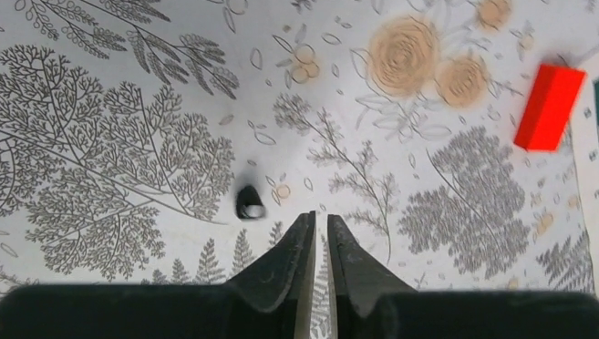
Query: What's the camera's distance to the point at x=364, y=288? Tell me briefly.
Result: Around 3.0 inches.
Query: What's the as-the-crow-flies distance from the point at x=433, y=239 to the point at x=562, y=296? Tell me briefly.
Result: Best guess: 9.2 inches.
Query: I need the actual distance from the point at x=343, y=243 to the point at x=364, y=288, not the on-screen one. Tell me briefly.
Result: Best guess: 1.2 inches.
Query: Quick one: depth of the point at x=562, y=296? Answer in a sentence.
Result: I'd estimate 1.3 inches.
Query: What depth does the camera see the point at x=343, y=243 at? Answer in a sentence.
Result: That's 4.3 inches.
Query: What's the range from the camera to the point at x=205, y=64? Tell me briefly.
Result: Maybe 6.9 inches.
